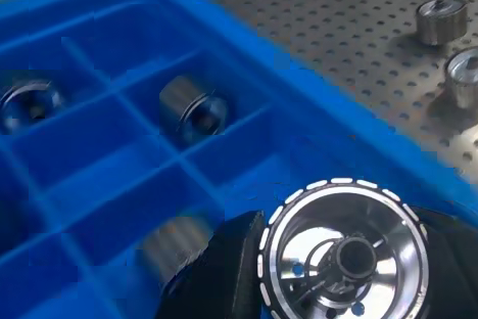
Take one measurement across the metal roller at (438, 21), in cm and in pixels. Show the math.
Real size: about 3.6 cm
Edge pixels: (417, 21), (467, 21)
Size in the image = 467 - 417 = 50 px
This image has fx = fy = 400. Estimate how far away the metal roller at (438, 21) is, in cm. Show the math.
Distance from the camera = focal length * real size / size in the image = 400 * 3.6 / 50 = 28.8 cm
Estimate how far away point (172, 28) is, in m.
0.223
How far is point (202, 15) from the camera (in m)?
0.203
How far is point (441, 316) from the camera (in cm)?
8.0
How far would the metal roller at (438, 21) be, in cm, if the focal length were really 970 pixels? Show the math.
Distance from the camera = focal length * real size / size in the image = 970 * 3.6 / 50 = 69.8 cm
